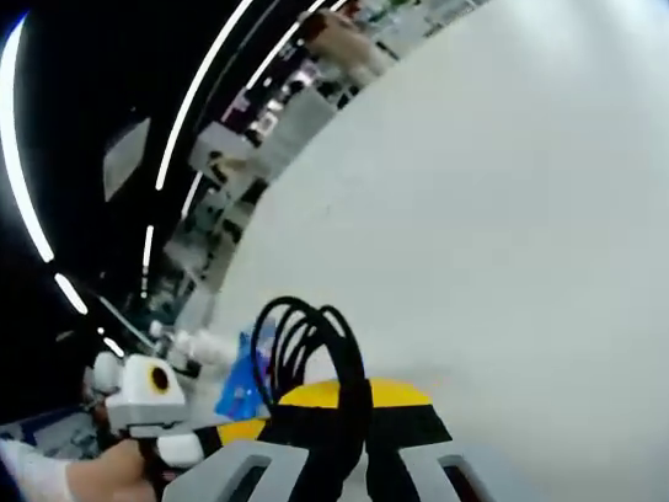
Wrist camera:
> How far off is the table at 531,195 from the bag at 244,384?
14.7 in
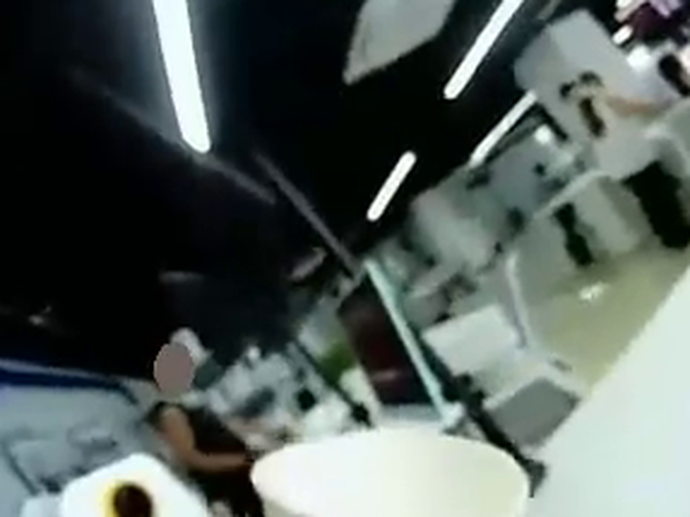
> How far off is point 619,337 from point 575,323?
34.1 in
